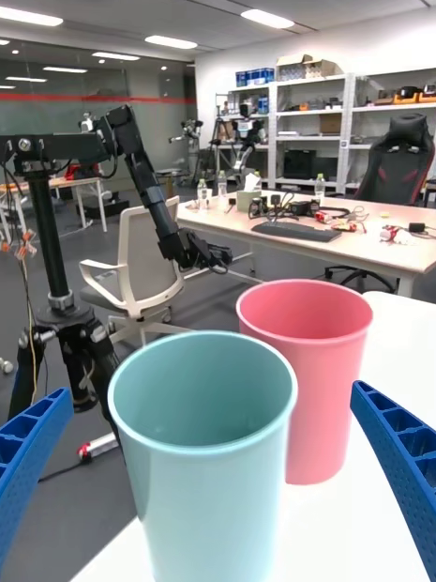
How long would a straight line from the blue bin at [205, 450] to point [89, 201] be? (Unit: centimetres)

~609.9 cm.

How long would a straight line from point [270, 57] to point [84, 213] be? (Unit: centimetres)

~458.4 cm.

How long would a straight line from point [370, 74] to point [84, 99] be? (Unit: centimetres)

~501.4 cm.

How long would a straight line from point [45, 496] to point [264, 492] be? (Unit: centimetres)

~142.7 cm.

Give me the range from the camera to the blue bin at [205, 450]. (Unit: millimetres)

~255 mm.

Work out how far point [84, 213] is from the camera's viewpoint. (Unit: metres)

~5.727 m.

